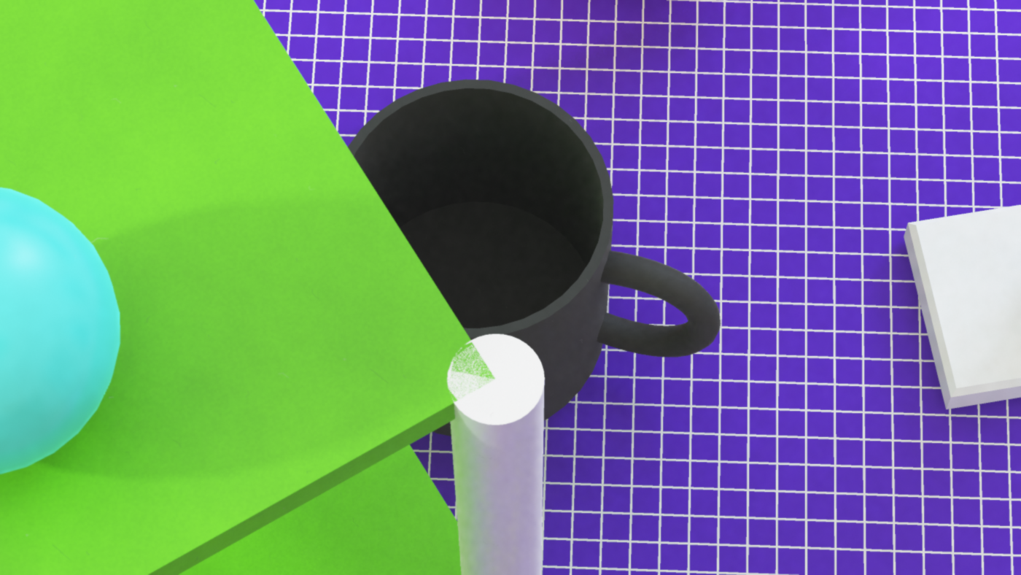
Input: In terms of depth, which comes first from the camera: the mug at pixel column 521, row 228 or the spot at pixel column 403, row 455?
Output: The spot at pixel column 403, row 455.
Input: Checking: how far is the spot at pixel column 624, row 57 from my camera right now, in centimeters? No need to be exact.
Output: Approximately 96cm.
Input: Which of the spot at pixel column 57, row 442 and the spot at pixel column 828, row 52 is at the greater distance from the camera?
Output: The spot at pixel column 828, row 52.
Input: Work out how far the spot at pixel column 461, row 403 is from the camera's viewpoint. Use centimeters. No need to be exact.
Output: Approximately 58cm.
